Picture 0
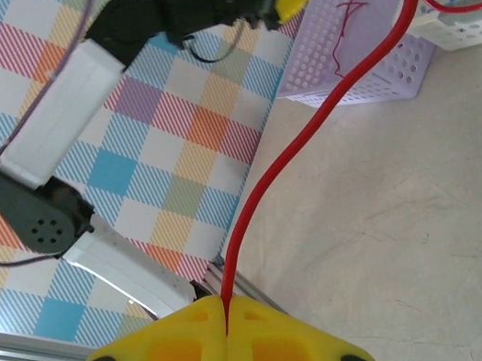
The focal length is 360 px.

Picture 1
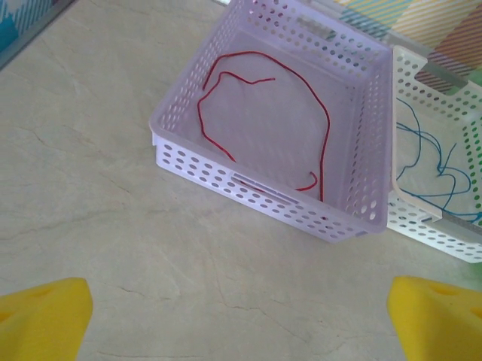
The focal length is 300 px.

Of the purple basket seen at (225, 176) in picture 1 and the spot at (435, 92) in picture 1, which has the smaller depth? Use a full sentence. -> Comparing the purple basket seen at (225, 176) in picture 1 and the spot at (435, 92) in picture 1, the smaller distance from the camera belongs to the purple basket seen at (225, 176) in picture 1.
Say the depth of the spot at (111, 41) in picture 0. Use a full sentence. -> The photo places the spot at (111, 41) in picture 0 at a depth of 37.4 cm.
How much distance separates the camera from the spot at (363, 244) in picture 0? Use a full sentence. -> The distance from the camera to the spot at (363, 244) in picture 0 is 46.1 cm.
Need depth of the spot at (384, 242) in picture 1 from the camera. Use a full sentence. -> The spot at (384, 242) in picture 1 sits 38.6 cm from the camera.
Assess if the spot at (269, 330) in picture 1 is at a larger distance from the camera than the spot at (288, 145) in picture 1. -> nope
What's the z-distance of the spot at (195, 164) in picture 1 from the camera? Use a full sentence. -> The spot at (195, 164) in picture 1 sits 30.2 cm from the camera.
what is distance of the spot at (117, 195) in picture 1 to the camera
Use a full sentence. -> The spot at (117, 195) in picture 1 appears at a camera distance of 31.4 cm.
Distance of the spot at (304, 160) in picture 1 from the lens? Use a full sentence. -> The spot at (304, 160) in picture 1 is at a depth of 40.8 cm.
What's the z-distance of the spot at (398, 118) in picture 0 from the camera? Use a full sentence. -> Along the camera's viewing axis, the spot at (398, 118) in picture 0 is 48.0 cm out.
